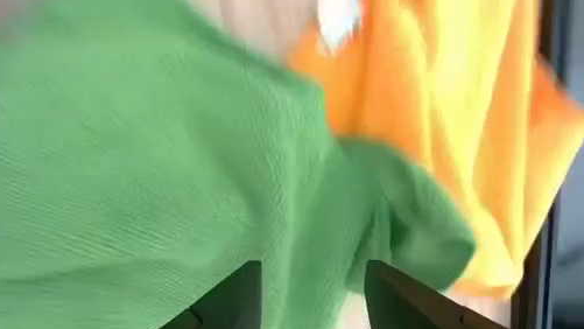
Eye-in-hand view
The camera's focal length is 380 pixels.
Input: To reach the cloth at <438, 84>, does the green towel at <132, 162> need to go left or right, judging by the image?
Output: Right.
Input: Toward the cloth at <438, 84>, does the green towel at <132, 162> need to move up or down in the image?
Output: Up.
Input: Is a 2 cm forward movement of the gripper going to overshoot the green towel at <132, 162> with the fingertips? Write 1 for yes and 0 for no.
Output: 0
